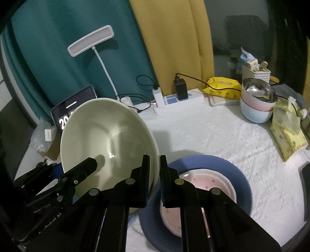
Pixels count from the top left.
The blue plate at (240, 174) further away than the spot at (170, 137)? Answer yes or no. no
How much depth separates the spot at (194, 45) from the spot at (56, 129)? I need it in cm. 11.3 cm
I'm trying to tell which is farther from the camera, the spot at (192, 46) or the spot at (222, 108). the spot at (222, 108)
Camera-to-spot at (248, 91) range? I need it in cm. 25.1 cm
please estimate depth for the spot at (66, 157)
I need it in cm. 11.3 cm
